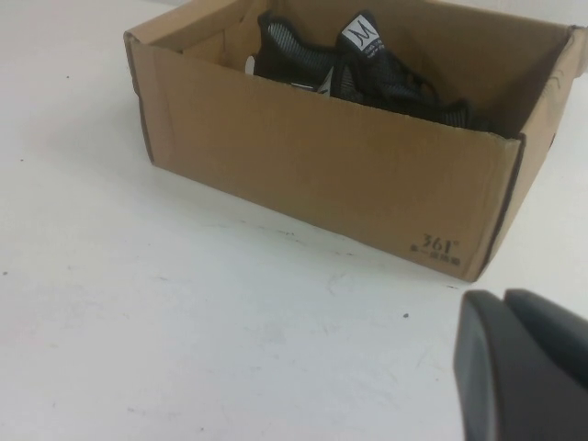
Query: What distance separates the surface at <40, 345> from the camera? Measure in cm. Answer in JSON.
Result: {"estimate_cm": 37.1}
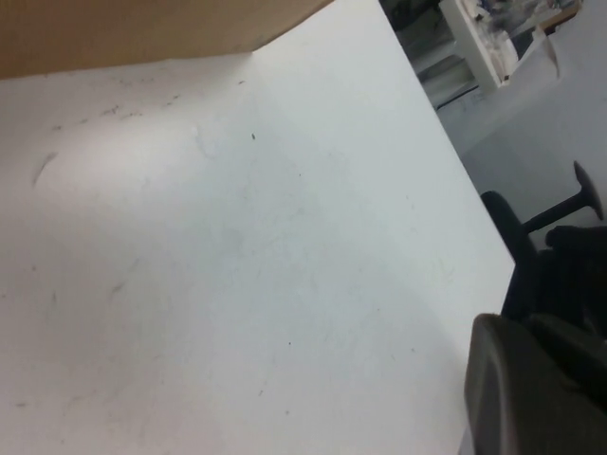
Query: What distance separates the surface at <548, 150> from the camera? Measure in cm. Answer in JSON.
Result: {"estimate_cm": 262.8}
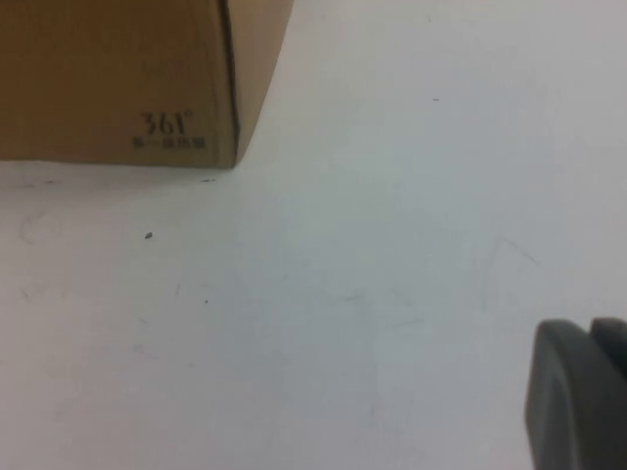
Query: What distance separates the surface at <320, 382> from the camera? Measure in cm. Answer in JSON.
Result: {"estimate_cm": 26.7}
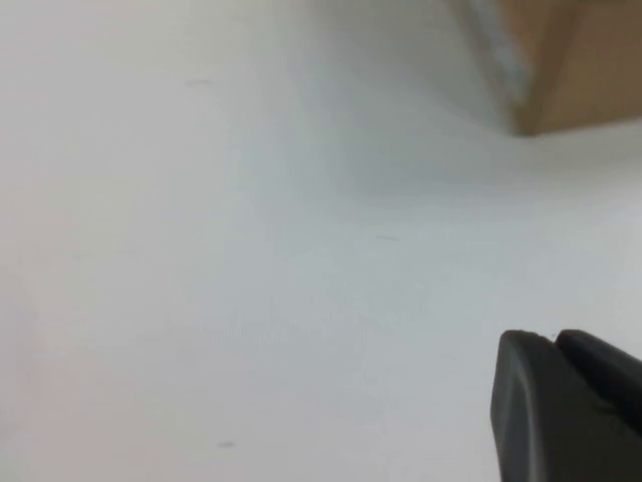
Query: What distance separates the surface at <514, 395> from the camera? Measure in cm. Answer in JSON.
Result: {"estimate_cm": 10.5}
